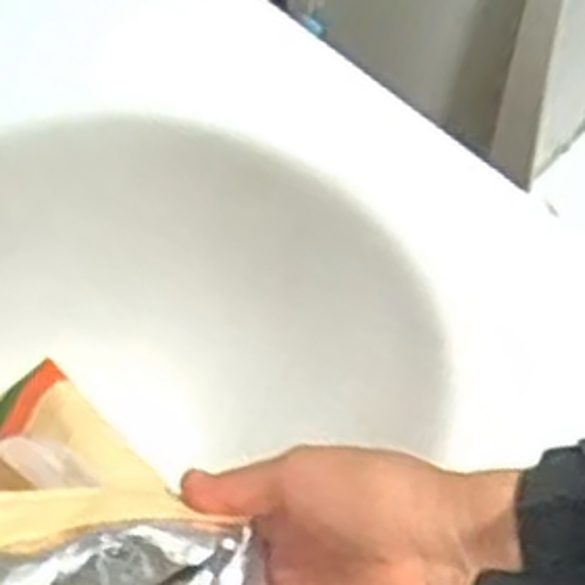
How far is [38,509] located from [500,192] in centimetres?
28.3

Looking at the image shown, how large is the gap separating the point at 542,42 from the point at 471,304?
40.5cm

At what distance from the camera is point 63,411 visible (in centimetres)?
61.2

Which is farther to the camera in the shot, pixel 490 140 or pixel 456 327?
pixel 490 140

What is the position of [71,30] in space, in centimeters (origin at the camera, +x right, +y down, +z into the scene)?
(-11.3, -13.3, 70.9)

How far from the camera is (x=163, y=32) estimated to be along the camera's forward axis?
717 millimetres

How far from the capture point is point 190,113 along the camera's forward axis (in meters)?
0.682

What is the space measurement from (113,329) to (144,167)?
0.388 feet

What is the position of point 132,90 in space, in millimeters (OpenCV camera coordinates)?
(-79, -99, 687)

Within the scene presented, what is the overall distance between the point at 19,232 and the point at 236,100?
138 mm

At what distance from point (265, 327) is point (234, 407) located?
6.4 cm

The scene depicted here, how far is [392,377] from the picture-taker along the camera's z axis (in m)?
0.790

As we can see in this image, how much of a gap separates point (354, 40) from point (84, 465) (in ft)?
1.869

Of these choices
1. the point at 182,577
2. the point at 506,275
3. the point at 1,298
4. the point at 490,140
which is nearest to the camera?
the point at 182,577

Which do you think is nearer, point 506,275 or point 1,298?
point 506,275

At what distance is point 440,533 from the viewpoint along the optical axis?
48.6 centimetres

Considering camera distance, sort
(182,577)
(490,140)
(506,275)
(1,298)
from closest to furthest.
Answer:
(182,577) → (506,275) → (1,298) → (490,140)

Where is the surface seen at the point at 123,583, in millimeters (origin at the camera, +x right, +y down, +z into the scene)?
(-64, 111, 517)

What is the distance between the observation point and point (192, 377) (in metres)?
0.802

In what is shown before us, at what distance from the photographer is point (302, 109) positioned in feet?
2.257

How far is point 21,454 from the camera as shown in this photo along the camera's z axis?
0.613m

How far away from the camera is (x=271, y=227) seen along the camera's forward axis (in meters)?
0.726

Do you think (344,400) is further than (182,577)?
Yes
